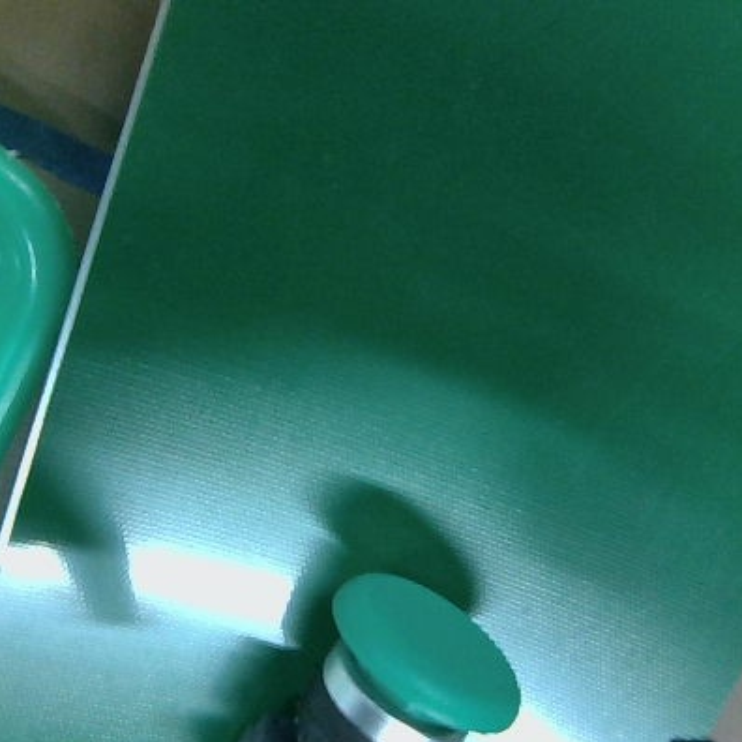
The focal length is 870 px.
[request] How long does the green button at (430, 664) measure from end to end?
[reply] 3.8 centimetres
